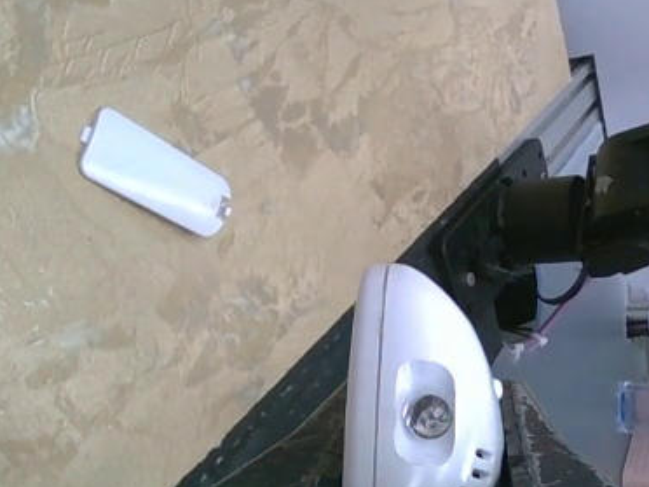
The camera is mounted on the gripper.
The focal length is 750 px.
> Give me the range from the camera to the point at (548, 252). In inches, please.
19.7 inches.
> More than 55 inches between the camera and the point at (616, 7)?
Nope.
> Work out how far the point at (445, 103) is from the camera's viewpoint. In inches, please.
19.4 inches.
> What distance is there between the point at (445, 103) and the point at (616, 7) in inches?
13.0 inches.
